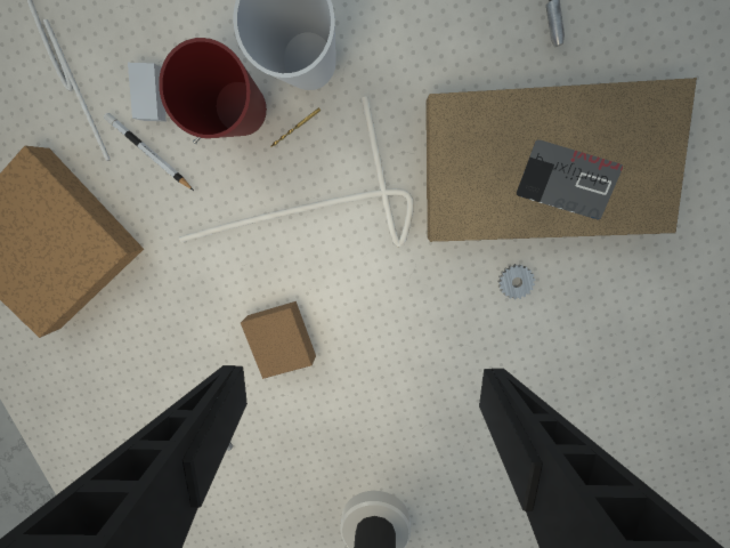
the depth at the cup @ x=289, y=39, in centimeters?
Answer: Approx. 37.8 centimeters
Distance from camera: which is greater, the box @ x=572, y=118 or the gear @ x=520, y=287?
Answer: The gear
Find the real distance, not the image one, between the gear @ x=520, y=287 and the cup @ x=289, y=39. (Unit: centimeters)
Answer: Approx. 34.7 centimeters
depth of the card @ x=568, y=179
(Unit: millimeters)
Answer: Approx. 368 millimeters
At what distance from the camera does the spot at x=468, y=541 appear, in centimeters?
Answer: Approx. 50.7 centimeters
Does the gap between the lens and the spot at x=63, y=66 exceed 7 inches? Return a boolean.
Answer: True
